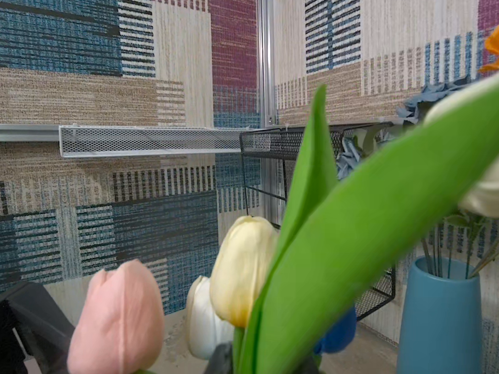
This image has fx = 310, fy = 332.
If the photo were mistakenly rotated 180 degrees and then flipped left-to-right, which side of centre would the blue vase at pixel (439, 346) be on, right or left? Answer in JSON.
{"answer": "right"}

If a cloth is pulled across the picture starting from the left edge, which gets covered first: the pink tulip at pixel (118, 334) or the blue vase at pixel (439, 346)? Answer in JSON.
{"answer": "the pink tulip"}

